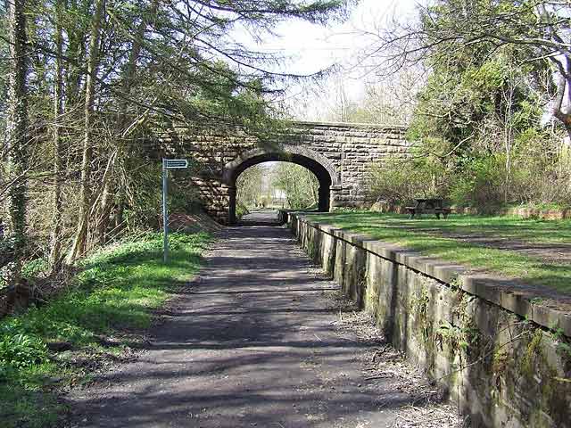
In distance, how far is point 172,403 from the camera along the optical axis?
3646mm

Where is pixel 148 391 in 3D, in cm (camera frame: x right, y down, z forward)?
(-107, 138, 388)

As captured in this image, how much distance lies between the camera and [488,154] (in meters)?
18.0

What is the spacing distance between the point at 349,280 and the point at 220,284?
93.9 inches

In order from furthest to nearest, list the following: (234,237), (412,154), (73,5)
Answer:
(412,154)
(234,237)
(73,5)

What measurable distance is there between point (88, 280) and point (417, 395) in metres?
5.91

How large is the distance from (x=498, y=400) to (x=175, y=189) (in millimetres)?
16002

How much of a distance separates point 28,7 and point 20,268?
13.4ft

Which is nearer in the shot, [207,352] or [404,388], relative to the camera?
[404,388]

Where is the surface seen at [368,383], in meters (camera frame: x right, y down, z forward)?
(0.67, 1.36, 4.00)

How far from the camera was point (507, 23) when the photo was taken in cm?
880

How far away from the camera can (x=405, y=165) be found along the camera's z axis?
22.0 m

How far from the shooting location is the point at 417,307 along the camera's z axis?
163 inches

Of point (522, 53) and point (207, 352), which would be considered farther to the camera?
point (522, 53)

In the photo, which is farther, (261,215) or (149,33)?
(261,215)

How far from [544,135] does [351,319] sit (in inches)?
526

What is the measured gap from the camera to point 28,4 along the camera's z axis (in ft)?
25.1

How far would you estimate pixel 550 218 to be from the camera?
36.3 feet

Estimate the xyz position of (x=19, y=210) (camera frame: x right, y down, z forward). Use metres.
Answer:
(-4.61, -0.05, 8.63)

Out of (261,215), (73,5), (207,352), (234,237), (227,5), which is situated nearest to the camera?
(207,352)

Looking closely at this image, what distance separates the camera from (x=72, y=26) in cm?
897

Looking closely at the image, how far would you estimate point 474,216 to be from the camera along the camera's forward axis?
1432cm

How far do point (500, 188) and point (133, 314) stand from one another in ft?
39.1
